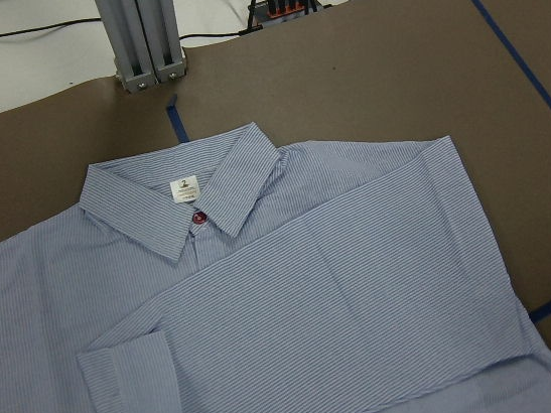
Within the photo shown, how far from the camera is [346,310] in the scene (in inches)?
16.60

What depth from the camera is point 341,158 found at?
477 mm

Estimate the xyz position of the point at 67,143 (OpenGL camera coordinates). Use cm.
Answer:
(-20.3, 6.2, -46.2)

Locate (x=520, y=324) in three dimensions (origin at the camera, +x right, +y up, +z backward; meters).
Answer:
(0.222, -0.108, -0.419)

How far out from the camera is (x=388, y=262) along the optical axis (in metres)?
0.443

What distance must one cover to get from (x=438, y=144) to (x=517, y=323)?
0.629 feet

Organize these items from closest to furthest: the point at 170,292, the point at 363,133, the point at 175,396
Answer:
the point at 175,396, the point at 170,292, the point at 363,133

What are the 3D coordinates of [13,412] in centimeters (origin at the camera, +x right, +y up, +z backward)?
(-20.7, -16.3, -37.9)

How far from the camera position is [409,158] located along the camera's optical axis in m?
0.482

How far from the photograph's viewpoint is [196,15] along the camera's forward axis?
65.7 cm

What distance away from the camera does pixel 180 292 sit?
16.49 inches

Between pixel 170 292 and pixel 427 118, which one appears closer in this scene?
pixel 170 292

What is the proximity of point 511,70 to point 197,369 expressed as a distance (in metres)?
0.472

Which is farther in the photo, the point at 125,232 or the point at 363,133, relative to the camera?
the point at 363,133

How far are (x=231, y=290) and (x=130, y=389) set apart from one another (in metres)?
0.113

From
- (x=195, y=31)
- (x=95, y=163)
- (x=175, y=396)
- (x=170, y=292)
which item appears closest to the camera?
(x=175, y=396)

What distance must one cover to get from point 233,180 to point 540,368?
32.9 cm

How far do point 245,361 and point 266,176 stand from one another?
17.0 cm

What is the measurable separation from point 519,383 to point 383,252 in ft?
0.534

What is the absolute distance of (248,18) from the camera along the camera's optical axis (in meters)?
0.656

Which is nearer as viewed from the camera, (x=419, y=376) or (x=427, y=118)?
(x=419, y=376)

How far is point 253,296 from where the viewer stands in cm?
42.2

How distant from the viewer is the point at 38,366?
39.2cm
